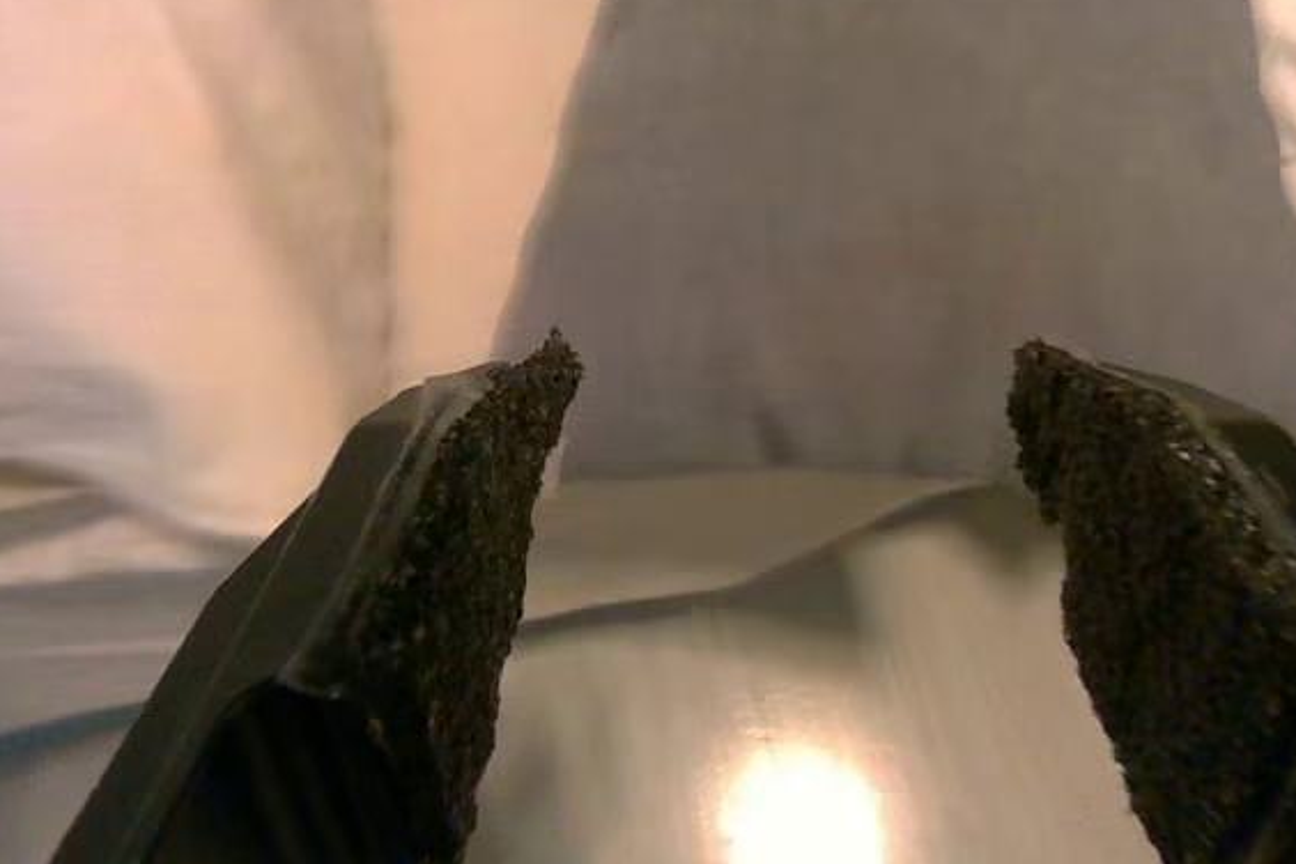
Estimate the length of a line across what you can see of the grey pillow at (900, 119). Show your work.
Real size ≈ 22.2 cm
Endpoints: (568, 119), (1267, 119)
Apparent size = 1267 − 568 = 699 px
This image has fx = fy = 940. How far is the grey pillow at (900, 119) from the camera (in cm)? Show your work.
Distance from the camera = focal length × real size ÷ apparent size = 940 × 22.2 ÷ 699 = 29.9 cm
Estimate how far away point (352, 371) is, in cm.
30.2
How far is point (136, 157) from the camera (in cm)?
25.3
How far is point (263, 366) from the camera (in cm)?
26.0
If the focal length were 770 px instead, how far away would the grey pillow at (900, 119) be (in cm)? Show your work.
Distance from the camera = focal length × real size ÷ apparent size = 770 × 22.2 ÷ 699 = 24.5 cm
